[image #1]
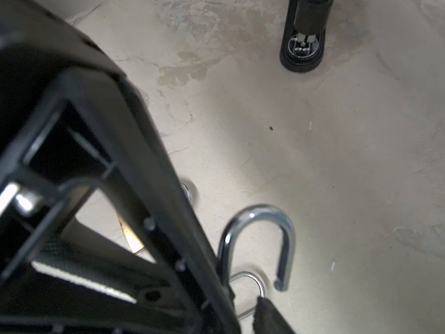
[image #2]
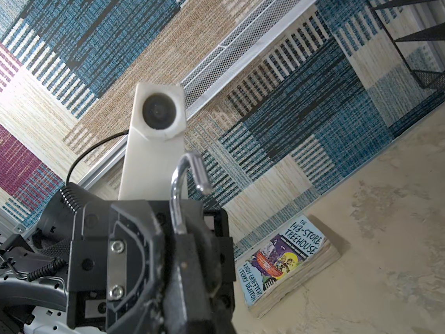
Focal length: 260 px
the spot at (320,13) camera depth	58.8cm.
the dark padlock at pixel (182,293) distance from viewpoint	7.7cm.
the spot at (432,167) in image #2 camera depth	53.0cm.
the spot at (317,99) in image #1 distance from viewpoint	27.6cm.
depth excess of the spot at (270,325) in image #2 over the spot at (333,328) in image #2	6.9cm.
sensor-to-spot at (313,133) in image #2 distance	67.3cm.
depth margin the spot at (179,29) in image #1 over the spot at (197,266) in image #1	25.2cm.
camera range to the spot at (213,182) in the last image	68.2cm.
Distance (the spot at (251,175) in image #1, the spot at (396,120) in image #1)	13.7cm.
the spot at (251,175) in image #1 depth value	25.9cm.
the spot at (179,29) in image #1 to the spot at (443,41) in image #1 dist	26.6cm.
